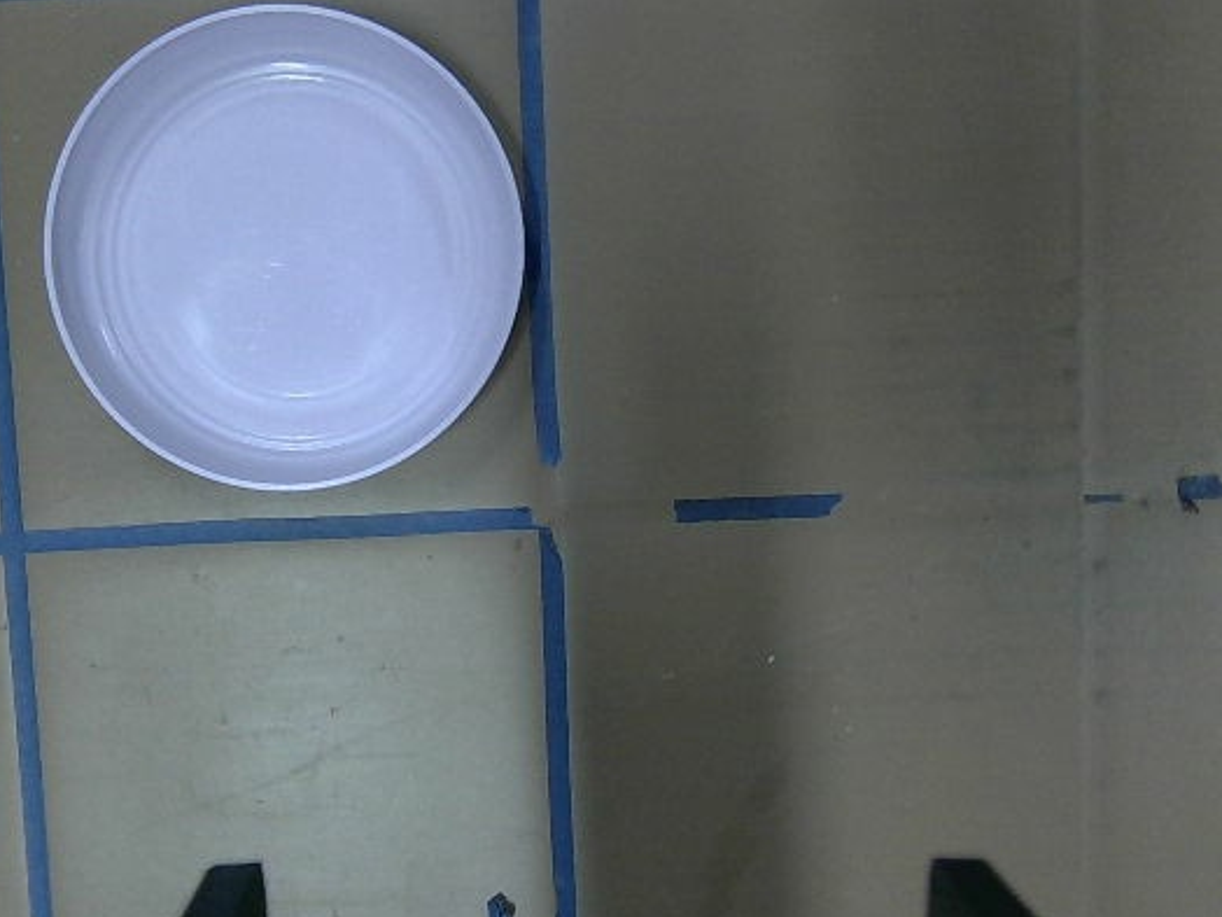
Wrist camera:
Operator: width of the white plate?
Robot: 20.0 cm
Operator: Find the depth of the white plate.
Robot: 46.9 cm
